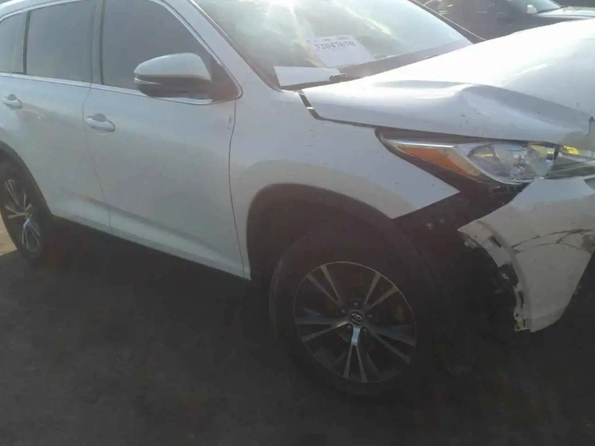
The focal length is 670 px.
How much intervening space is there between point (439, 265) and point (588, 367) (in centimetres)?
115

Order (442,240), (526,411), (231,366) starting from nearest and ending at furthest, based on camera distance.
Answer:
(442,240), (526,411), (231,366)

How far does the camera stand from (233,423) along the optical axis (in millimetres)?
2997

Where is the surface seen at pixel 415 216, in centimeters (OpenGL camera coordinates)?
(42, 2, -236)

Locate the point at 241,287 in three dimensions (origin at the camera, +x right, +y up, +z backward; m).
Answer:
(-0.35, -0.40, -4.26)

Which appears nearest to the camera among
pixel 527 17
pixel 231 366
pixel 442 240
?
pixel 442 240

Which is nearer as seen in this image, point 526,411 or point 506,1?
point 526,411

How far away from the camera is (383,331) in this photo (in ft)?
8.83

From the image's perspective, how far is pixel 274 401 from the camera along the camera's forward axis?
3108mm

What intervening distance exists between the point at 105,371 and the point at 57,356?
0.37 m

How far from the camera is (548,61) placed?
2.68m

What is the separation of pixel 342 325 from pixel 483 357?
0.82 metres

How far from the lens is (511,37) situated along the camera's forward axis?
3.31 metres

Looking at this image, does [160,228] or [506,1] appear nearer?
[160,228]

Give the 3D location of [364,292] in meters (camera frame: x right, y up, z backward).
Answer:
(0.27, -0.28, -2.70)

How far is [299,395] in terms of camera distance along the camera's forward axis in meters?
3.12

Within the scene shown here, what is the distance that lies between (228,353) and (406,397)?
3.73ft

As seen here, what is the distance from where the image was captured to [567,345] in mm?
3177

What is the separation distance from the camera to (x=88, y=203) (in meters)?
4.04

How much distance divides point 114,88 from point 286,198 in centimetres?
143

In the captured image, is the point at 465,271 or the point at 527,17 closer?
the point at 465,271

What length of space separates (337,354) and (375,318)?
33cm

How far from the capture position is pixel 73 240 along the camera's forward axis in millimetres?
4852
